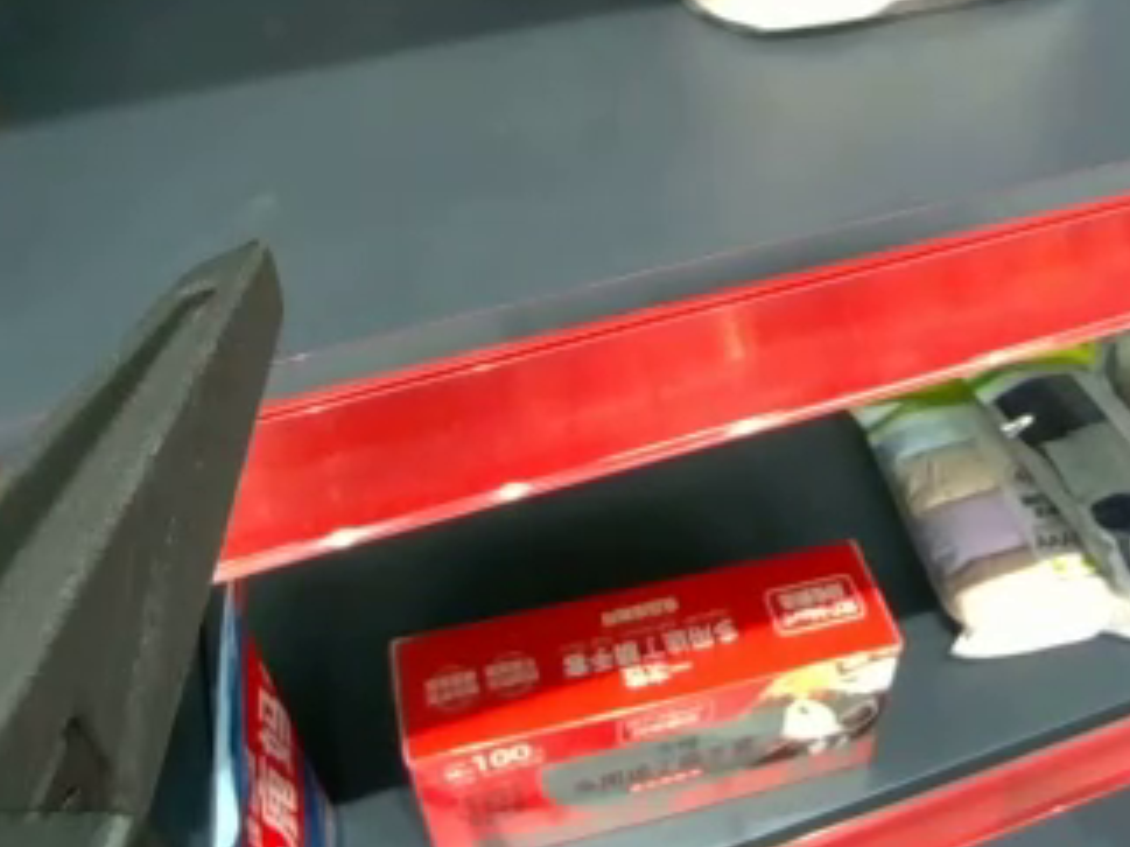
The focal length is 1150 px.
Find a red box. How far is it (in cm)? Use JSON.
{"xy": [634, 705], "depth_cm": 52.9}
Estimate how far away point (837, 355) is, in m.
0.31
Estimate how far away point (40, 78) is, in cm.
37.4
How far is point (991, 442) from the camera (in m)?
0.75
